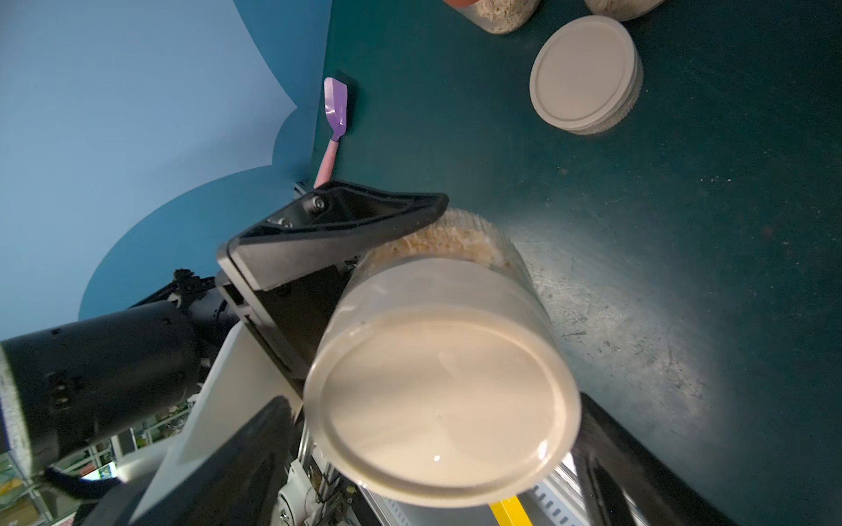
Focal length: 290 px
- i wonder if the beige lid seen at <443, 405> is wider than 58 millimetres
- yes
